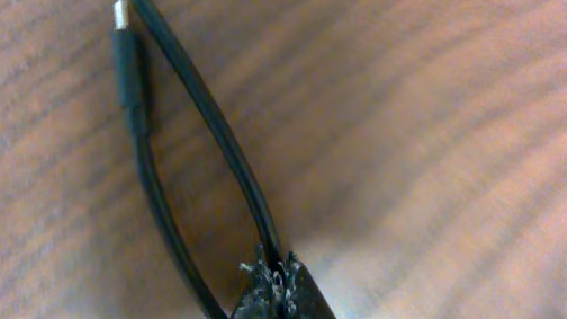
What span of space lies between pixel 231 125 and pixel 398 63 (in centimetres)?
5.0

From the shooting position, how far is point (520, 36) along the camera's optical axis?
0.109 metres

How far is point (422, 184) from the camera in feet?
0.352

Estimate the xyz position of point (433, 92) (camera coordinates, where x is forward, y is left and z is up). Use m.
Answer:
(0.106, -0.043, 0.019)

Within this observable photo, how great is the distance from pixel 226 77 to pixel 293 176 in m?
0.033

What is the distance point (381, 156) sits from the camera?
10.5 centimetres

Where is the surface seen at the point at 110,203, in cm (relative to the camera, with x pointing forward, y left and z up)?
(9.6, 4.7, -1.2)

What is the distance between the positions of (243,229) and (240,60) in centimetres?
4.6

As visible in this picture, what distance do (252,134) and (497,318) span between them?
0.094 m

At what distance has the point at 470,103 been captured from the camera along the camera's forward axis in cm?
10.8

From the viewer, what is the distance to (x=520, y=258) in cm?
11.3

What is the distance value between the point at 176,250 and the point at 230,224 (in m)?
0.016

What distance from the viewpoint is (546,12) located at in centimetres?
11.0

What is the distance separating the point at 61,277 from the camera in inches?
3.75

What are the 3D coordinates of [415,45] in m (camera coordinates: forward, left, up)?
(0.105, -0.037, 0.032)

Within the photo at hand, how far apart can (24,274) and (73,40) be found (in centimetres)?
6.4

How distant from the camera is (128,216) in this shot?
0.097m

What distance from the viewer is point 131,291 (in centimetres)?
9.8
